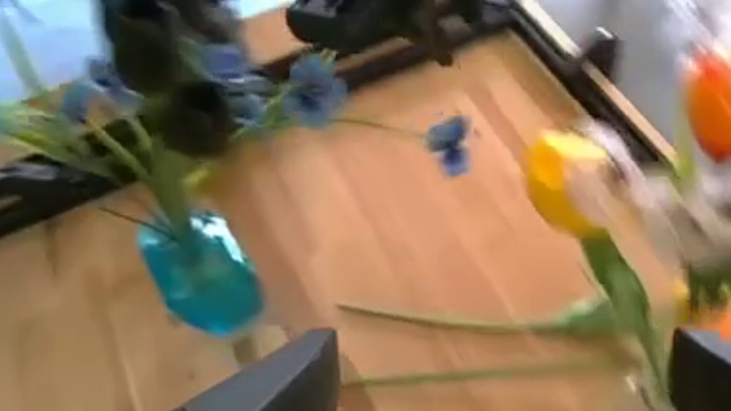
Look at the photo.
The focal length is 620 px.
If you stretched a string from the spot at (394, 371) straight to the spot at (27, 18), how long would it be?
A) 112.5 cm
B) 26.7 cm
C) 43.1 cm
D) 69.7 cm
D)

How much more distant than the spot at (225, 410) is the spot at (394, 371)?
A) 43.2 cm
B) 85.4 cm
A)

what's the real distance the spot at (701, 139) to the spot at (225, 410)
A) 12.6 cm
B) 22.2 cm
B)

